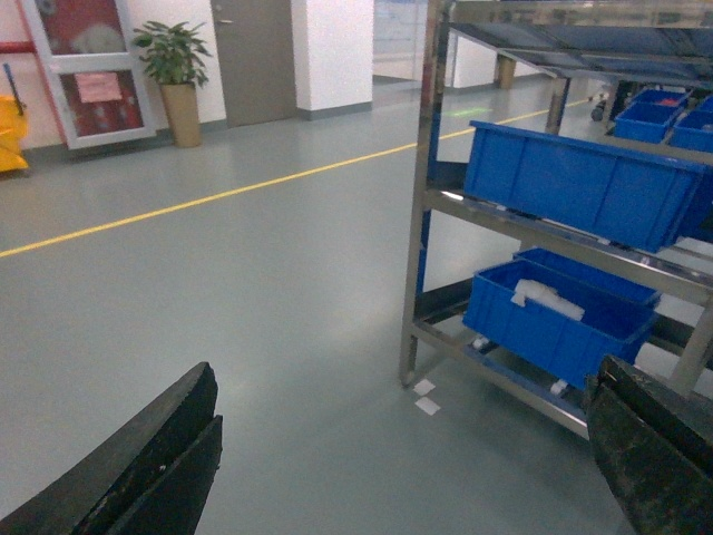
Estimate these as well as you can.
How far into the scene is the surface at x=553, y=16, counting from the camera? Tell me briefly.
Maybe 80.5 centimeters.
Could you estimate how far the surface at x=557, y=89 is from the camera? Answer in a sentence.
The depth is 148.0 centimeters.
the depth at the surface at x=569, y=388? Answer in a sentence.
The depth is 118.3 centimeters.
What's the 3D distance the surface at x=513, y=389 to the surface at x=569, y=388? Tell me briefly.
Roughly 15.8 centimeters.
